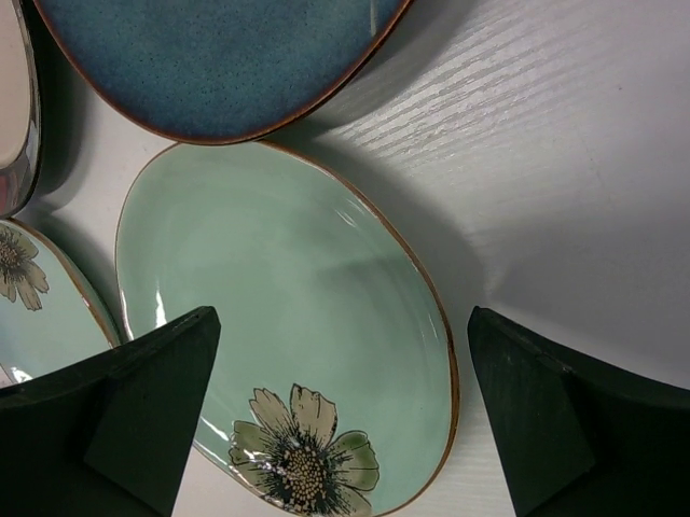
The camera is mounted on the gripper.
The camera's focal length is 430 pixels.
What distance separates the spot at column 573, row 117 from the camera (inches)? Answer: 4.9
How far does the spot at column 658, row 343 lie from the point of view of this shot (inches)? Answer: 5.2
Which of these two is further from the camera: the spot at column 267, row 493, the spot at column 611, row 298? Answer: spot at column 267, row 493
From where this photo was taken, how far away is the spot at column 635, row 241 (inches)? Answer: 5.0
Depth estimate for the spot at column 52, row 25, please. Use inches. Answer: 7.4
